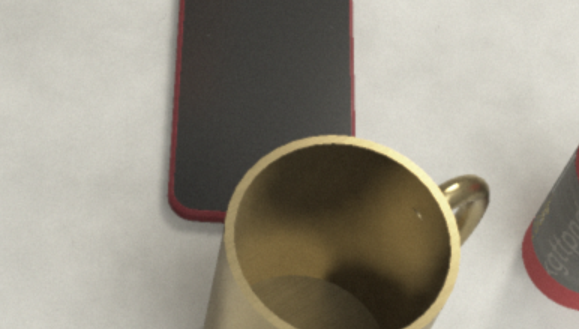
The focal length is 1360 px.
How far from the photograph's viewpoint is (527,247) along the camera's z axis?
0.562 meters

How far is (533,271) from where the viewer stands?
55.9 cm

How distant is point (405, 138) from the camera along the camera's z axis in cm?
59.0

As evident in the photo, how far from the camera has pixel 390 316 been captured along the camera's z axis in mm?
524

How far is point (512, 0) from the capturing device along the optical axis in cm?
63.6

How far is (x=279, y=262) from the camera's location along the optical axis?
1.748 feet

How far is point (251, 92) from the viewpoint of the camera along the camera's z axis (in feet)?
1.906
